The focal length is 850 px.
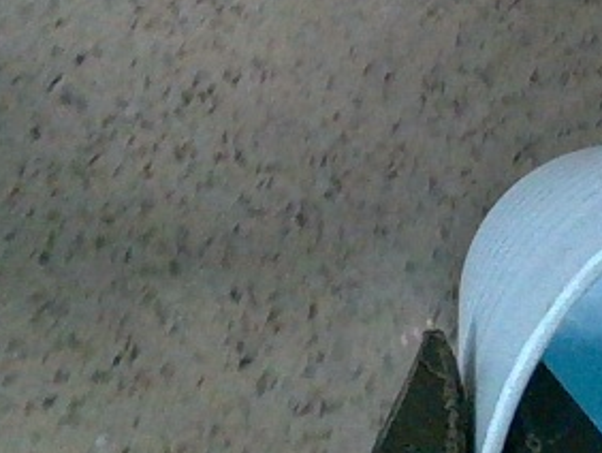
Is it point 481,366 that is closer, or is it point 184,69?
point 481,366

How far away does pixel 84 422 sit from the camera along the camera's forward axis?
154 millimetres

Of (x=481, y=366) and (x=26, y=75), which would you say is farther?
(x=26, y=75)

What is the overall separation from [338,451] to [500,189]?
57mm

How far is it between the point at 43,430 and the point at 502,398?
0.330 feet

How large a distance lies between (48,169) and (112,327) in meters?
0.030

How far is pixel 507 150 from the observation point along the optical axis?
0.535ft

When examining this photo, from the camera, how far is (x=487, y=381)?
0.082m

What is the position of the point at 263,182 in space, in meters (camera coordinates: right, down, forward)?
(-0.007, -0.008, 0.159)

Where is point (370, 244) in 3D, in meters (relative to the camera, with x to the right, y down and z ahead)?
(0.013, 0.003, 0.160)

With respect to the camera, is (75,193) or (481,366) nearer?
(481,366)

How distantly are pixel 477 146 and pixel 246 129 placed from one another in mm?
44

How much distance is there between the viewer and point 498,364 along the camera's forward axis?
8.0 centimetres

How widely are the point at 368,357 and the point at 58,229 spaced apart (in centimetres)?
6.0

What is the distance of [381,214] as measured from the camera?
0.160 metres

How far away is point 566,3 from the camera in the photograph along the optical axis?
16.6 cm

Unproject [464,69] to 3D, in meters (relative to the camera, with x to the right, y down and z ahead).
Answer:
(0.032, -0.031, 0.164)

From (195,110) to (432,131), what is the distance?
0.045 m

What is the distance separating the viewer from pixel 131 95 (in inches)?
6.24

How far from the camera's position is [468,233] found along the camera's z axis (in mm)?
161

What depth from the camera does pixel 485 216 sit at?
0.162 metres
